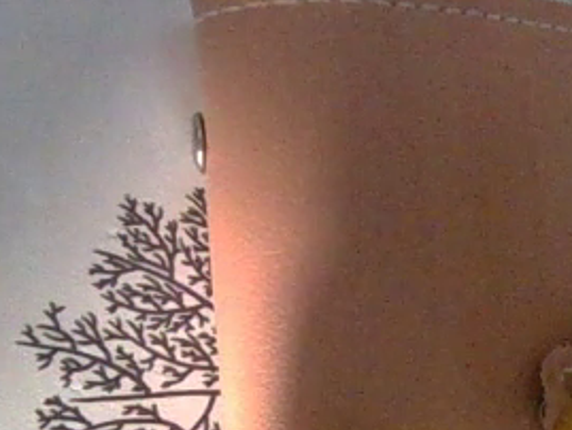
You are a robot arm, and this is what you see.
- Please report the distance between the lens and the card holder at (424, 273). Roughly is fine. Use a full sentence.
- Along the camera's viewing axis, the card holder at (424, 273) is 9 centimeters out.
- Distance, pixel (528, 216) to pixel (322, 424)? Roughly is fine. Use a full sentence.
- The distance from pixel (528, 216) to pixel (322, 424) is 4 centimeters.
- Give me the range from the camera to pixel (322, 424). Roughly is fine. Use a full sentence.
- In this image, the depth of pixel (322, 424) is roughly 9 centimeters.
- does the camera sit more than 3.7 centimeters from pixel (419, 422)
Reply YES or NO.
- YES
